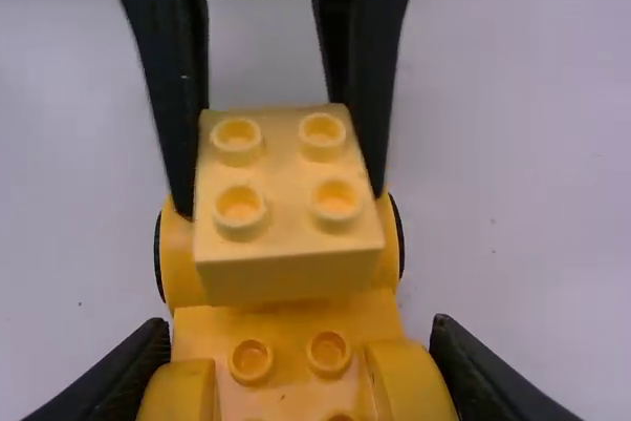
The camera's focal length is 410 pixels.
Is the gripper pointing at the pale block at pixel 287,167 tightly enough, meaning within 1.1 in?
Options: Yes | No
No
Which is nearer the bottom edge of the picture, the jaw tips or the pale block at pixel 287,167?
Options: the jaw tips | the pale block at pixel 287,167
the jaw tips
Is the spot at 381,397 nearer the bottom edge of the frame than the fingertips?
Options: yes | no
yes
